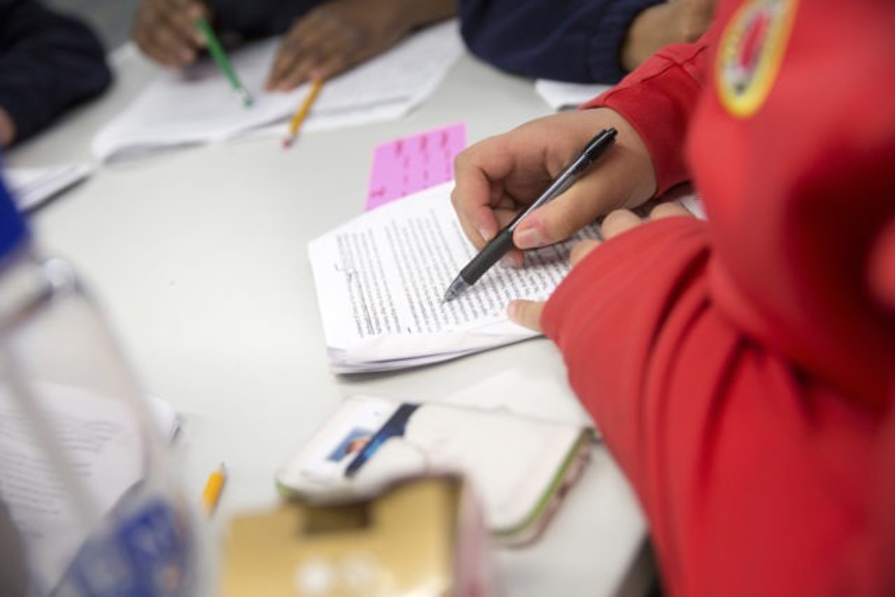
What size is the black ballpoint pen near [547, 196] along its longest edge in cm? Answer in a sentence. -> The real-world length of the black ballpoint pen near [547, 196] comes to approximately 15.0 cm.
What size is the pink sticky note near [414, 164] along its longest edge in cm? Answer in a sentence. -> The real-world length of the pink sticky note near [414, 164] comes to approximately 8.7 cm.
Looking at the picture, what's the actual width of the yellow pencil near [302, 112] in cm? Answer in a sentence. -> For the yellow pencil near [302, 112], the width is 0.8 cm.
